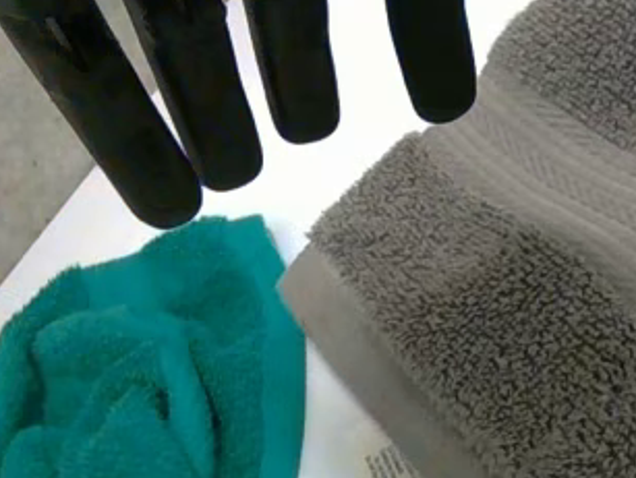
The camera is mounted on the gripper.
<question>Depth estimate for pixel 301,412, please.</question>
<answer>26.6 cm</answer>
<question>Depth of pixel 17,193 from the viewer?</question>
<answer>62.0 cm</answer>
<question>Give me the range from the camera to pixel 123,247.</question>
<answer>50.3 cm</answer>
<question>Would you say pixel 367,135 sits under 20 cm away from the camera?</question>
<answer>nope</answer>
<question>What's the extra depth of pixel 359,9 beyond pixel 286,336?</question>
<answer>16.2 cm</answer>
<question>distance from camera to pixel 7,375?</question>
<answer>37.0 cm</answer>
